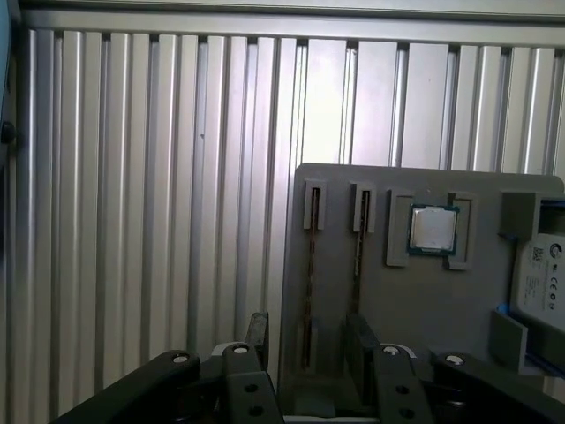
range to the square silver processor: 25.6 centimeters
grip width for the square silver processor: 3.2 centimeters
